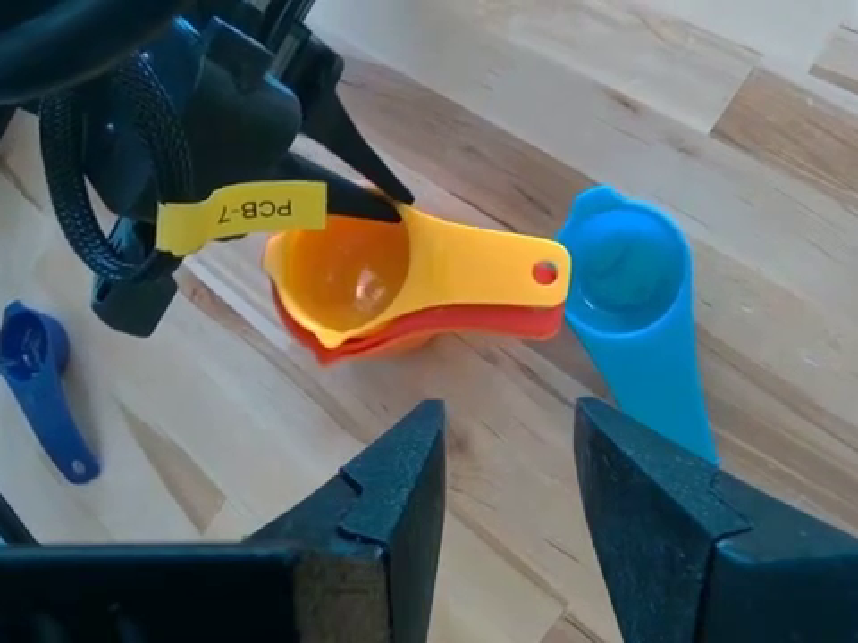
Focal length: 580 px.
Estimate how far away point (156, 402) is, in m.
0.381
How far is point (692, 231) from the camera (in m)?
0.273
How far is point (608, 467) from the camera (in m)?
0.087
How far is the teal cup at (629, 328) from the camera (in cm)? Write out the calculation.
True size ≈ 5.1 cm
Edge pixels: (574, 335), (693, 320)
Apparent size = √((693 − 574)² + (335 − 320)²) = 120 px
Depth = focal length × true size ÷ apparent size = 580 × 5.1 ÷ 120 = 24.6 cm
